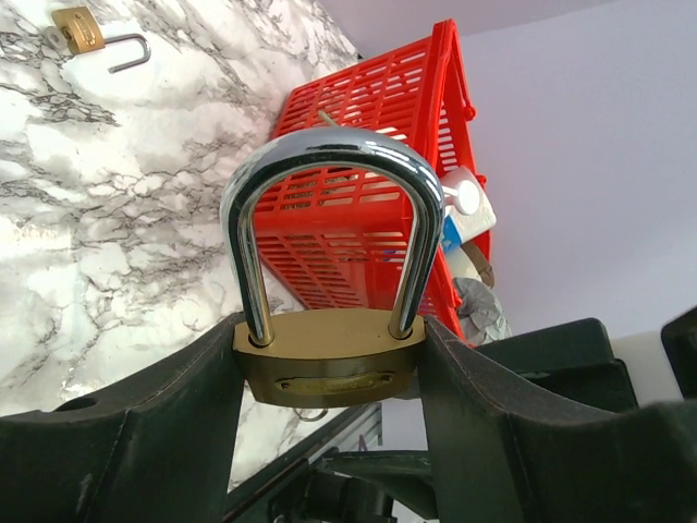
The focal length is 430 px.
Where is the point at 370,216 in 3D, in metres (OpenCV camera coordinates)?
(0.018, -0.047, 0.396)

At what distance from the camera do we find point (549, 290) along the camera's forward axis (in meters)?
0.794

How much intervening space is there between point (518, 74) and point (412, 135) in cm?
52.8

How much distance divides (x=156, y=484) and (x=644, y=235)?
2.821 ft

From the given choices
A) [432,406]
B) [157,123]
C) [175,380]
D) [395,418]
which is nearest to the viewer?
[175,380]

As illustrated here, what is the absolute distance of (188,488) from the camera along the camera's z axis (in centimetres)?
8.7

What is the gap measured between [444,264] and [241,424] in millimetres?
305

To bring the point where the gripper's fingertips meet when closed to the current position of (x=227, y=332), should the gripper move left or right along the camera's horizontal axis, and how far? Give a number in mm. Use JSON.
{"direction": "left", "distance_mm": 29}

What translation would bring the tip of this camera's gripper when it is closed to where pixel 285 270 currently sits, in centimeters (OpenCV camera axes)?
(-7.7, -1.4, 39.7)

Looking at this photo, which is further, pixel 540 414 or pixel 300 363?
pixel 300 363

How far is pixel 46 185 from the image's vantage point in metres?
0.307

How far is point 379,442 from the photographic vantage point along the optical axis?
36.00 inches

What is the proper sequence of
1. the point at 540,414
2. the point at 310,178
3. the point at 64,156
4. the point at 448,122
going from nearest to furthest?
the point at 540,414 → the point at 64,156 → the point at 310,178 → the point at 448,122

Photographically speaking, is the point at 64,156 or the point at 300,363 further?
the point at 64,156

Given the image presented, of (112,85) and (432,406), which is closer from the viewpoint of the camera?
(432,406)

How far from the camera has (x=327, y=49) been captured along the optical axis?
74.5 centimetres

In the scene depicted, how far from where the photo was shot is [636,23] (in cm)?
73.1

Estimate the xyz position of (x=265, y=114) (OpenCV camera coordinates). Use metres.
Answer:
(-0.115, -0.202, 0.565)

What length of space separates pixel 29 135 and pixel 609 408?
39.0cm

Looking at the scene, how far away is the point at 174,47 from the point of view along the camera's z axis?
1.390 ft

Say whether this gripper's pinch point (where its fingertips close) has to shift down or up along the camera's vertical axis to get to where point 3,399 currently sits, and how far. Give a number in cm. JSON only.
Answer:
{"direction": "down", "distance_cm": 6.9}

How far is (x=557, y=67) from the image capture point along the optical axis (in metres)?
0.783

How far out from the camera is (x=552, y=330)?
7.71 inches

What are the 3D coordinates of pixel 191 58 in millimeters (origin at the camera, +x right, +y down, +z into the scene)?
(-168, -219, 444)

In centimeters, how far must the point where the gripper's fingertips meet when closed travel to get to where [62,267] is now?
27.0

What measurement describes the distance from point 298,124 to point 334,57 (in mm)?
301

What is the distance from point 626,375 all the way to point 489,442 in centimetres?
15.8
